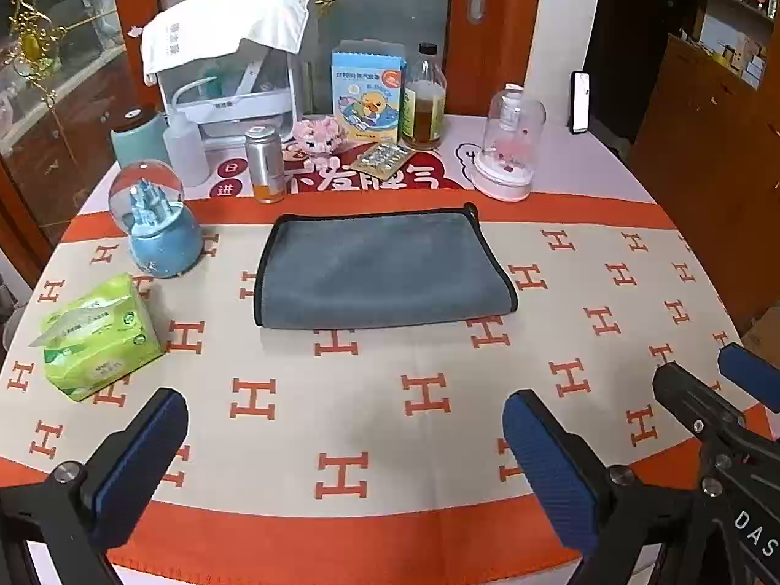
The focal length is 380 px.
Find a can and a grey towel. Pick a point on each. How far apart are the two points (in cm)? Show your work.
Can: pixel (263, 145), depth ≈ 49.0 cm
Grey towel: pixel (416, 266), depth ≈ 45.1 cm
Difference in the image plane ≈ 26.2 cm
Depth difference = 49.0 - 45.1 = 3.9 cm
Total distance = √(difference in the image plane² + depth difference²) = √(26.2² + 3.9²) = 26.5 cm
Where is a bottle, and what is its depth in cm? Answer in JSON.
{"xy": [423, 106], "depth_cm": 58.3}
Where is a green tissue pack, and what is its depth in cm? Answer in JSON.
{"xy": [102, 336], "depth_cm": 33.8}
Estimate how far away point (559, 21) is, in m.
0.57
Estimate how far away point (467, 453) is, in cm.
32.0
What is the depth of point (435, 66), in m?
0.54
